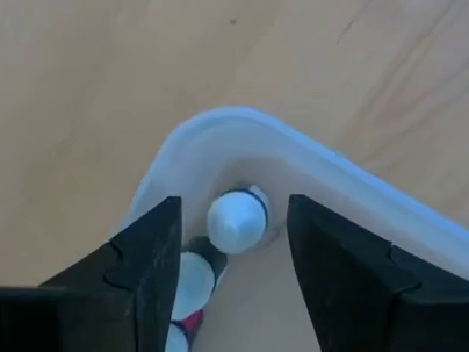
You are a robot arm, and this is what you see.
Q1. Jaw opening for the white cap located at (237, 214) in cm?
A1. 1.8 centimeters

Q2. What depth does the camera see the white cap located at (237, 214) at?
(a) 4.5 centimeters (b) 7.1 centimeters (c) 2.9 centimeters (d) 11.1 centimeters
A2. d

